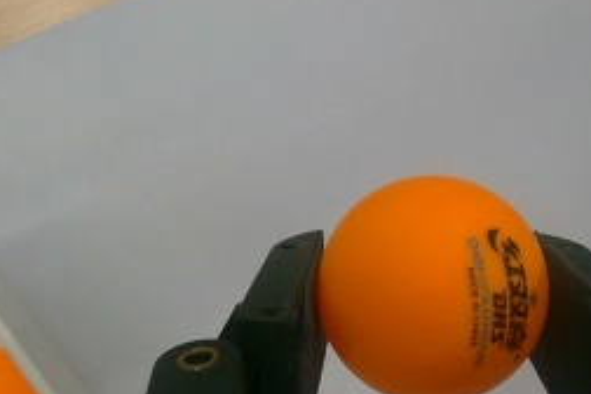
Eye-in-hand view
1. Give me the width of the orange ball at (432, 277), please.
about 1.6 in
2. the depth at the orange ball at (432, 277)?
about 3.2 in
